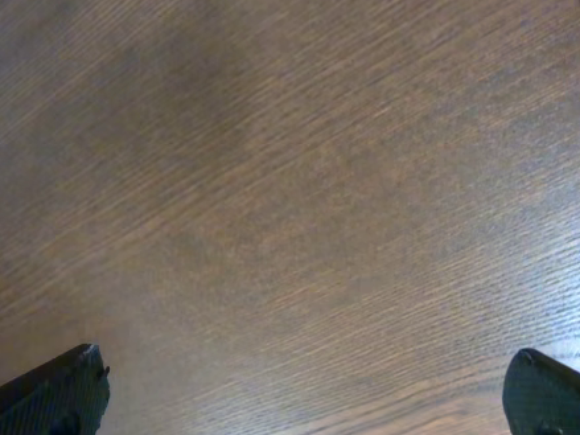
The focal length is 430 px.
The camera sees pixel (352,347) at a depth of 24.8cm.
Straight-line distance, pixel (75,355) to pixel (519,259): 20.7cm.
In the comparison between pixel (75,355) and pixel (151,360), the closer to the camera is pixel (75,355).
The real-world distance between pixel (393,407) and pixel (352,347) is approximately 4.4cm.
Of pixel (519,259) and pixel (102,42), the more remote from the camera is pixel (102,42).
From where the picture was taken, pixel (486,23) is about 20.0cm away.
Looking through the camera, pixel (393,407) is about 24.9cm away.
